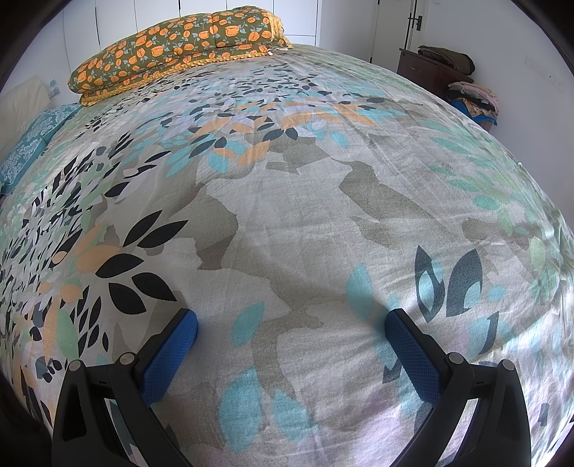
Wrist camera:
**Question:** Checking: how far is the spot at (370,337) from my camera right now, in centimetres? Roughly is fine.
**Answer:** 10 cm

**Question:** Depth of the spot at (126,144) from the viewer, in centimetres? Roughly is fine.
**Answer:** 23 cm

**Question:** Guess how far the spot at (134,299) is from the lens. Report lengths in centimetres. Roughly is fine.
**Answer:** 11 cm

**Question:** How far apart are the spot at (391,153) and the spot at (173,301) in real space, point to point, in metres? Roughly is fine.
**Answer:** 0.23 m

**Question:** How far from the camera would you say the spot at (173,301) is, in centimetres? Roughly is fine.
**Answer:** 11 cm

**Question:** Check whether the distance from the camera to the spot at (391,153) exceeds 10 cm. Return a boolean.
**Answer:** True

